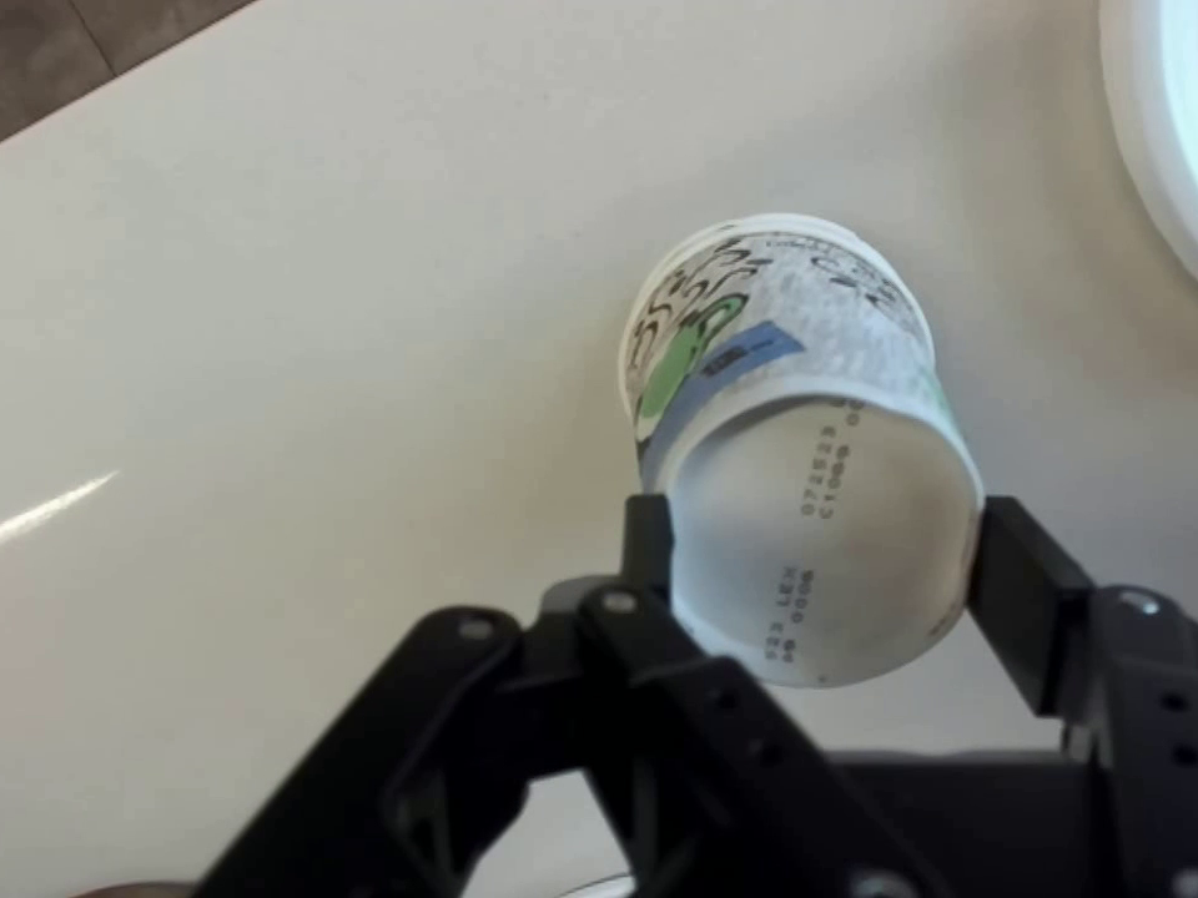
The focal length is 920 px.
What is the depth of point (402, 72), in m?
0.265
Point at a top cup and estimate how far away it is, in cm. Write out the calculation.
Position in the image: (801, 450)
Endpoints: (644, 488), (948, 412)
Span in the image = √((948 - 644)² + (488 - 412)²) = 313 px
Real span ≈ 5.5 cm
Depth = focal length · real span / span in the image = 920 · 5.5 / 313 = 16.2 cm
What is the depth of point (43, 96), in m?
1.033
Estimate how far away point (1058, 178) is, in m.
0.270
